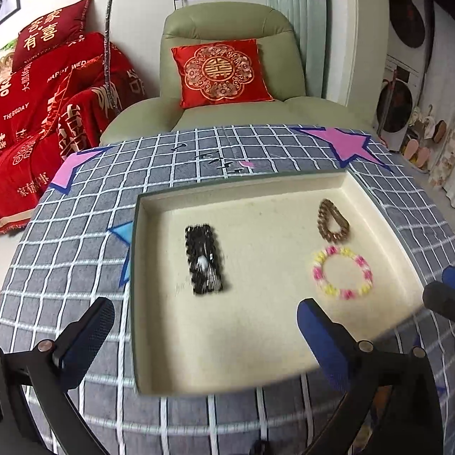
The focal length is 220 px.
The black hair clip at pixel (x=199, y=239) from the red cushion at pixel (x=221, y=72), distance in millimetres? It's about 887 millimeters.
How much jaw opening does the black hair clip require in millimetres? Something like 29 millimeters.
Depth-wise, the tray or the red cushion at pixel (x=221, y=72): which comes first? Looks like the tray.
how far away is the black hair clip from the camera in this shot
Give it in millimetres. Looks like 223 millimeters.
